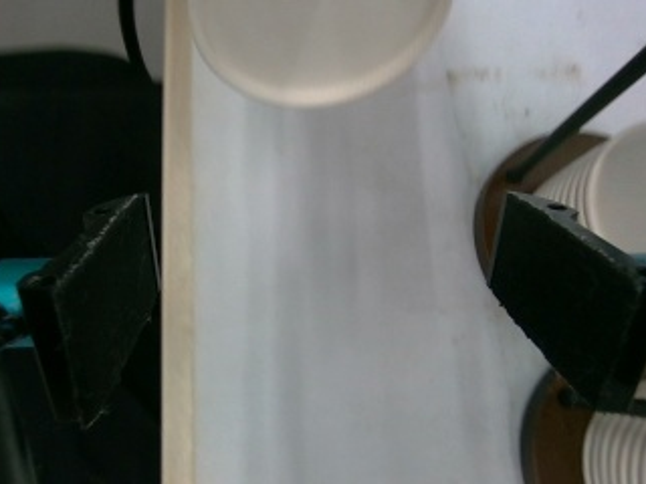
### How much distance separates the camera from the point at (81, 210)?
About 333 mm

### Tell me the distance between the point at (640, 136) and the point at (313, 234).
About 131 mm

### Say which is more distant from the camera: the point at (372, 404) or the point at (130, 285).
The point at (372, 404)

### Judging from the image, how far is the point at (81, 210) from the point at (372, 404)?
About 270 mm

